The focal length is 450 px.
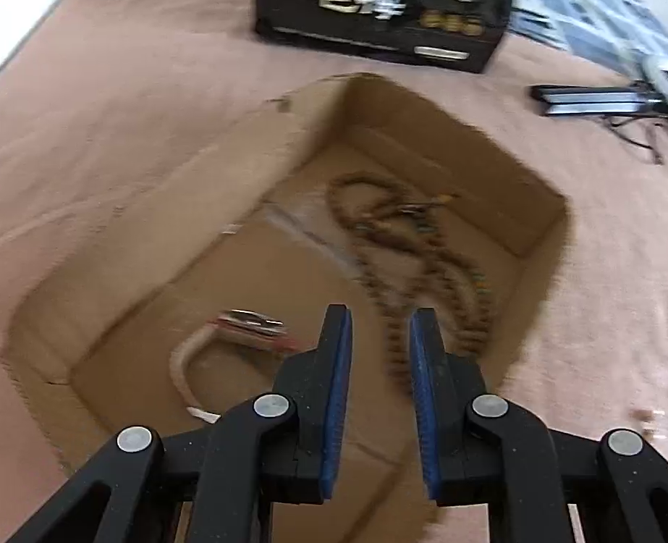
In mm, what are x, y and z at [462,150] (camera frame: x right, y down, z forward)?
(78, -73, 257)

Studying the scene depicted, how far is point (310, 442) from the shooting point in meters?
0.079

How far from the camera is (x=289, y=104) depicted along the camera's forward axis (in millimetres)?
241

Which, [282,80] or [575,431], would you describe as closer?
[575,431]

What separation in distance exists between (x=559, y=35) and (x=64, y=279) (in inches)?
25.45

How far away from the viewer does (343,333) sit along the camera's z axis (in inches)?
4.40

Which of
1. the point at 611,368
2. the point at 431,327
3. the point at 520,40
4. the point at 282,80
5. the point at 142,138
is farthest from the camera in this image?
the point at 520,40

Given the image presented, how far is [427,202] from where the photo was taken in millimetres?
284

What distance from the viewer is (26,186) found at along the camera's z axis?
24.9 centimetres

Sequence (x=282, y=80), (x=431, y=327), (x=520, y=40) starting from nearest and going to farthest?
1. (x=431, y=327)
2. (x=282, y=80)
3. (x=520, y=40)

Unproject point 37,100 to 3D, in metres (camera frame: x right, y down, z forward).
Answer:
(-0.247, -0.126, 0.287)

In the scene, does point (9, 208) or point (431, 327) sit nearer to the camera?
point (431, 327)

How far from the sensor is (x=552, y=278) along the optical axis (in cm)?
20.1

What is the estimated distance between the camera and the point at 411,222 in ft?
0.891

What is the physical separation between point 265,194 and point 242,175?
0.095ft

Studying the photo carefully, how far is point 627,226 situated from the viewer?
1.032 ft

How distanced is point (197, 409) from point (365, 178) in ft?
0.572

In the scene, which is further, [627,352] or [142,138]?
[142,138]

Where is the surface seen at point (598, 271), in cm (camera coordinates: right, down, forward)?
(19.2, 0.6, 28.5)

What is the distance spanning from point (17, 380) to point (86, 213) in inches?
5.41

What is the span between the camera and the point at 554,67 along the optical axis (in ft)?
1.378

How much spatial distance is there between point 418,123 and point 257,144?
0.334 feet

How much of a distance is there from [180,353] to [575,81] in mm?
475
